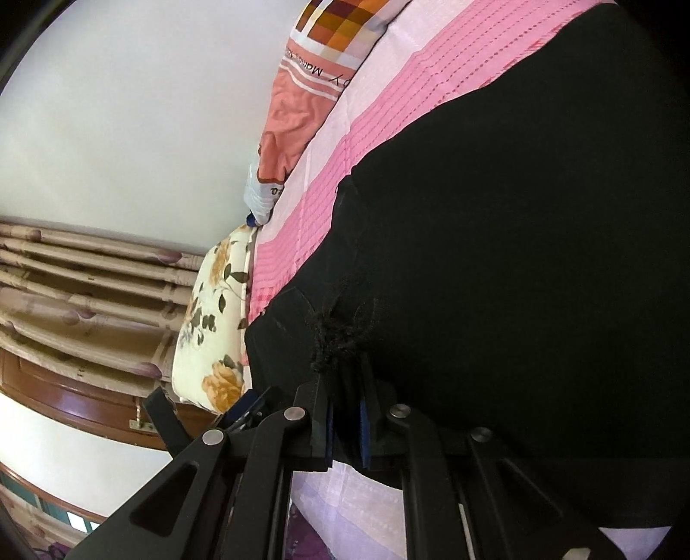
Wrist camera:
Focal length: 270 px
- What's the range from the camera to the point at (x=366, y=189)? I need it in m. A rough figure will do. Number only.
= 0.17
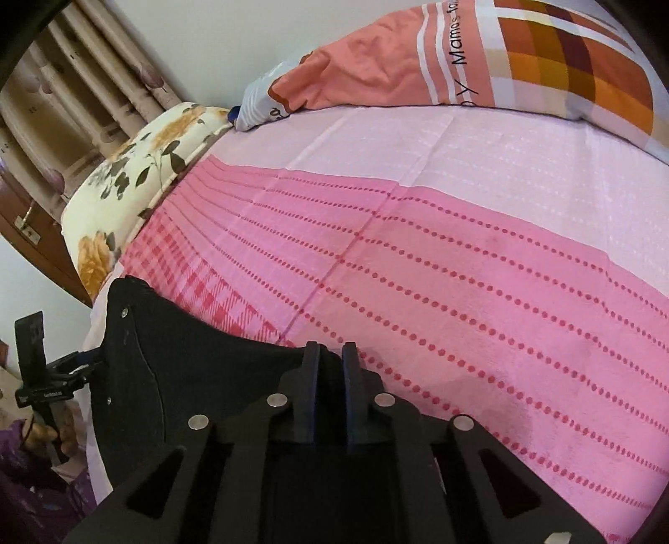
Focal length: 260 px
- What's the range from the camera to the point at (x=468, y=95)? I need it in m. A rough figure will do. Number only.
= 0.18
